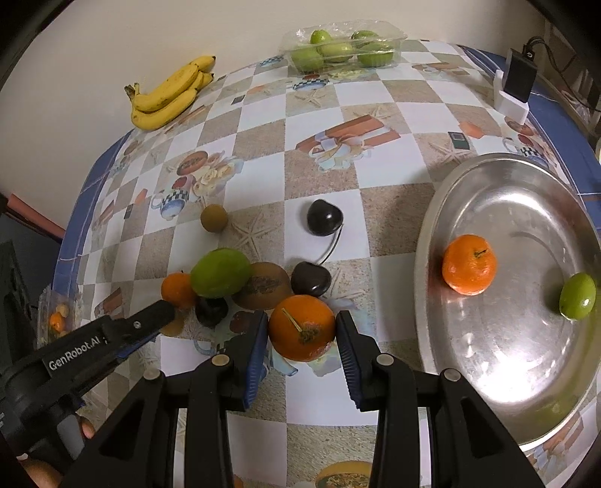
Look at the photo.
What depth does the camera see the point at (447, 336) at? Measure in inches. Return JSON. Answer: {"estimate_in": 5.0}
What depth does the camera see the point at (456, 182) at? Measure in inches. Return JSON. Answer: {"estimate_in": 5.2}
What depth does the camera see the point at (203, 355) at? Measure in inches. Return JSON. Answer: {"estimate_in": 7.0}
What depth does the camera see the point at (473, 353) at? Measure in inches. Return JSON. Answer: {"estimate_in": 4.7}
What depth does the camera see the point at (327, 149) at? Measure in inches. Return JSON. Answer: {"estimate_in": 8.2}
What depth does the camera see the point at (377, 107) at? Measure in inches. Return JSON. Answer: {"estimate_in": 8.4}
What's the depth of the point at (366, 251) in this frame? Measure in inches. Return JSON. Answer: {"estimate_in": 6.6}
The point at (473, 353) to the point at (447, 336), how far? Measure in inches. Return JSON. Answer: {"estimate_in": 1.1}
